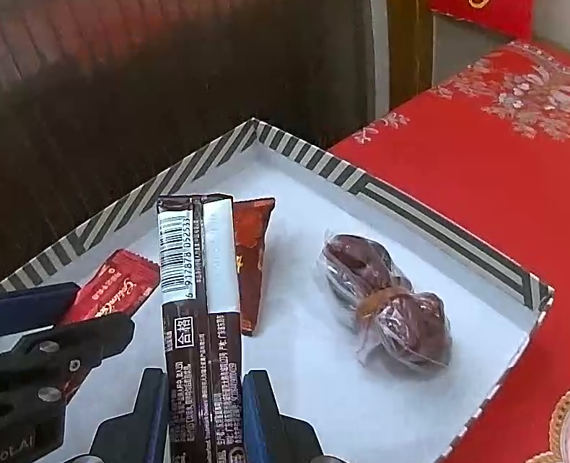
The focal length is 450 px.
1. Range to the box at (446, 241)?
230 millimetres
2. Camera distance of the red cloth at (569, 212)?
275 millimetres
3. how far apart the long dark brown bar at (208, 421) and the red cloth at (569, 212)
290 millimetres
4. What distance separates the long dark brown bar at (208, 421) from the camera?
109 millimetres
5. Could you figure out which of the point at (207, 345) and the point at (317, 399) is farther away?
the point at (317, 399)
